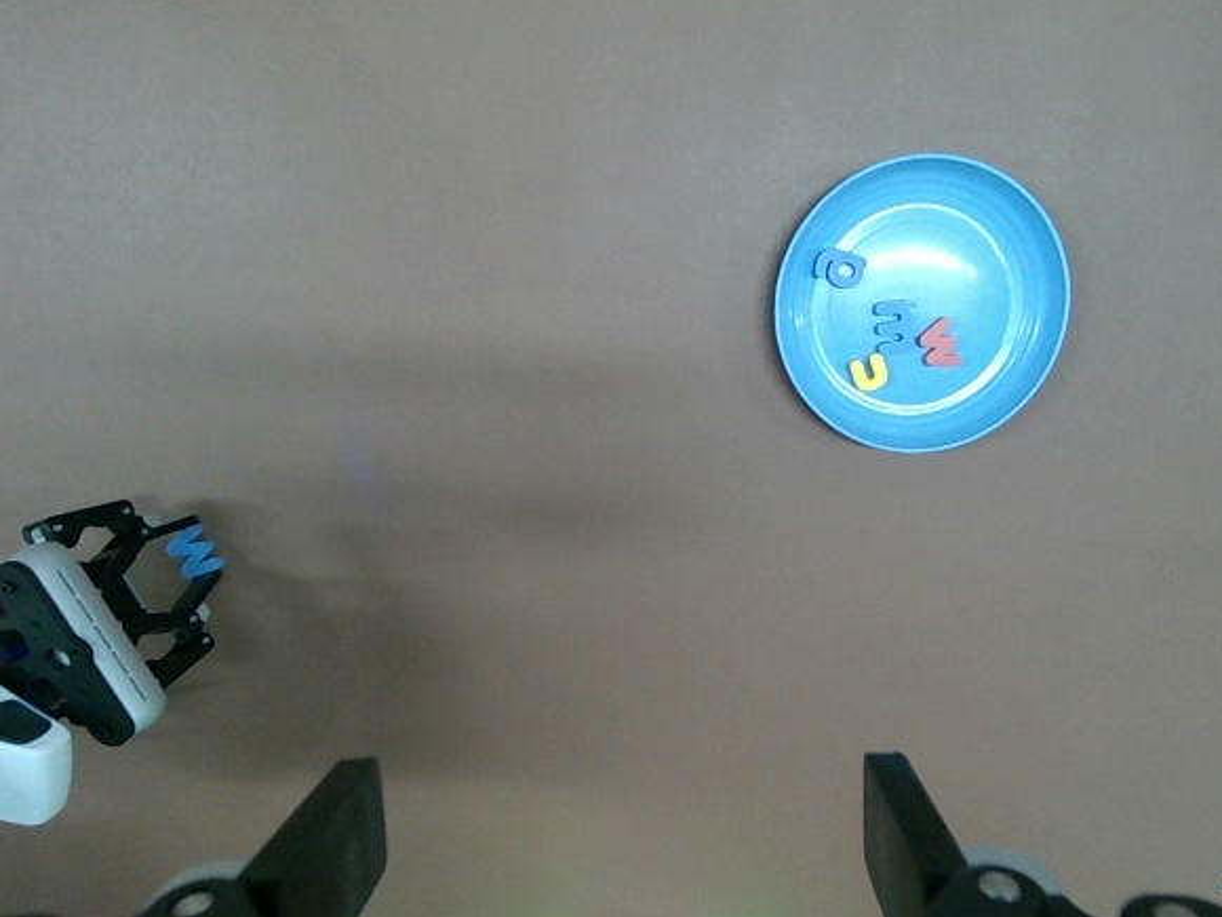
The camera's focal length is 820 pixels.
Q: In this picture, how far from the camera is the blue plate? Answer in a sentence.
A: The depth at the blue plate is 55.7 cm.
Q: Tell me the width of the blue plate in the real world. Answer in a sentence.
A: The physical width of the blue plate comes out to 19.4 cm.
